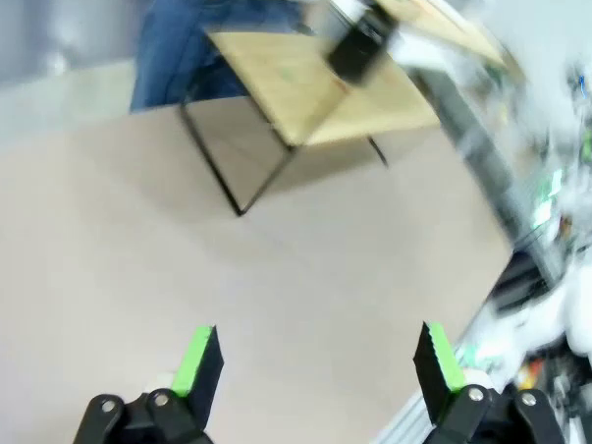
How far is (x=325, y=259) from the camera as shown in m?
0.549

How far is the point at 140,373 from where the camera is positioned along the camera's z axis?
13.26 inches

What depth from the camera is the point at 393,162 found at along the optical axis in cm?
78.1

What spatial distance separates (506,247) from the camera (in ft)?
3.065

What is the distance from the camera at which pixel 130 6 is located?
5.515 ft

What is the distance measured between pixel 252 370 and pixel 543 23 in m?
3.500

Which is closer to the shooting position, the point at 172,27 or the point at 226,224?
the point at 226,224

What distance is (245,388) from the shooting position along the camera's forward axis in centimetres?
39.3

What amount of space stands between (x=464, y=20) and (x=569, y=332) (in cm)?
71.7

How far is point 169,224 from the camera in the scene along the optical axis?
0.437 meters

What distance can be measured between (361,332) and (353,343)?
25 mm

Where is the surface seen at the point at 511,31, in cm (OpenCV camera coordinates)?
(194.7, -174.7, 249.0)

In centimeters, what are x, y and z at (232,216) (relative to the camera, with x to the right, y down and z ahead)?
(-9.0, -0.8, 49.5)

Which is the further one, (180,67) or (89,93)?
(89,93)

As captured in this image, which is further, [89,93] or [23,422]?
[89,93]

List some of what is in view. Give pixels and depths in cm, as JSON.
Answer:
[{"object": "shelf", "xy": [289, 87], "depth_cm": 42.7}]

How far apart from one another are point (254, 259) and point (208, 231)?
74 millimetres

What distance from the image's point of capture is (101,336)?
33.2cm
